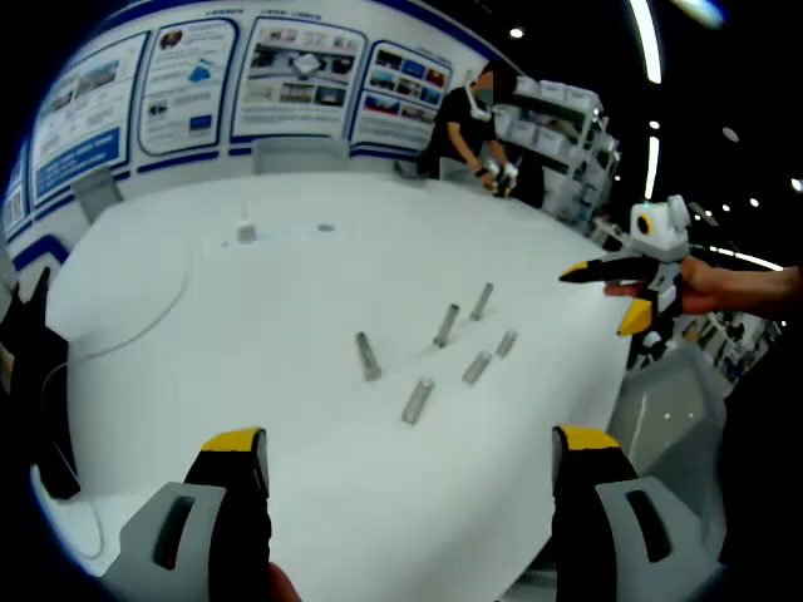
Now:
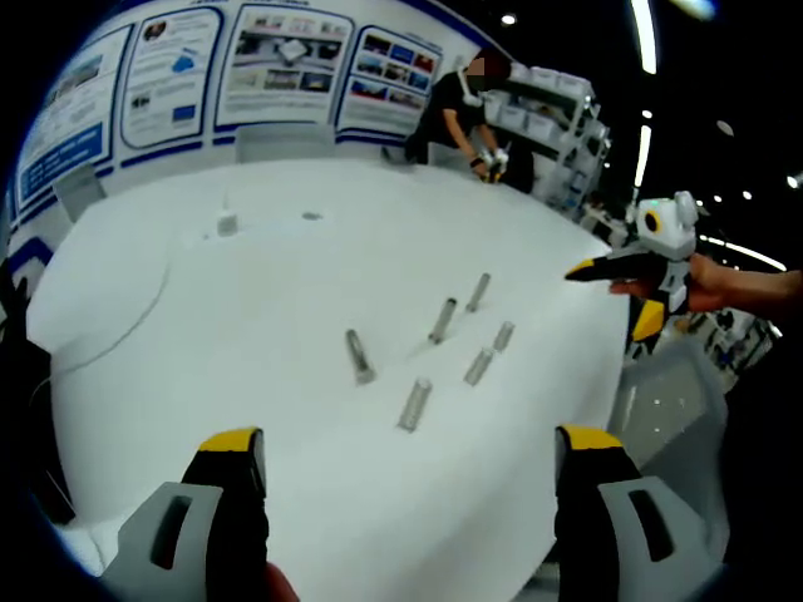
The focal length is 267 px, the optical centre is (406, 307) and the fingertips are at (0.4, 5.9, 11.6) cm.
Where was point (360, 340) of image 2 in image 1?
[368, 342]
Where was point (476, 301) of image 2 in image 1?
[480, 310]
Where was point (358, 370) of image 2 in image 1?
[365, 368]
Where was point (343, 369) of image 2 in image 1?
[350, 367]
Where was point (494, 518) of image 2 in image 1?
[492, 511]
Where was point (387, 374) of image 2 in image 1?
[392, 374]
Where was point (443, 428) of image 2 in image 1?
[443, 423]
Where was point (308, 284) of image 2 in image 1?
[320, 290]
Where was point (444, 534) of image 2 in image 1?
[444, 533]
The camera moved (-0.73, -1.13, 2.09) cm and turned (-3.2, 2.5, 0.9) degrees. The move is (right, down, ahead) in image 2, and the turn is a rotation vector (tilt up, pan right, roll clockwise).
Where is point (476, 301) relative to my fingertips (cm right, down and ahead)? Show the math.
Same point in image 1: (480, 310)
Lens distortion: small
With the camera's turn undone = (480, 310) rotated by (3.2, -2.5, -0.9) degrees = (468, 294)
Disparity in x = 468 - 476 = -8 px, too small to triangulate
Depth ≈ 35.5 cm
Right of the camera ≈ 9.5 cm
Down from the camera ≈ -0.8 cm
From the fingertips = (right, down, depth) - fingertips = (9.5, -0.8, 35.5) - (0.4, 5.9, 11.6) = (9.1, -6.7, 23.9) cm
Would closing now pinch that exact spot? no
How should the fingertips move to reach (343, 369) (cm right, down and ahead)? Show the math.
Same point in image 1: (350, 367)
Lens distortion: small
With the camera's turn undone = (350, 367) rotated by (3.2, -2.5, -0.9) degrees = (339, 353)
Disparity in y = 353 - 369 = -16 px
Pixels from centre = 353 - 307 = 46 px
Depth = (focal length * move down - pixels from centre * move ahead) / disparity = (267 * (-1.13) - 46 * 2.09) / (-16) = (-301.71 - 96.14) / (-16) = -397.85 / (-16) = 24.9 cm
Right of the camera ≈ -6.1 cm
Down from the camera ≈ 6.0 cm
From the fingertips = (right, down, depth) - fingertips = (-6.1, 6.0, 24.9) - (0.4, 5.9, 11.6) = (-6.5, 0.1, 13.3) cm
Would closing now pinch that exact spot? no
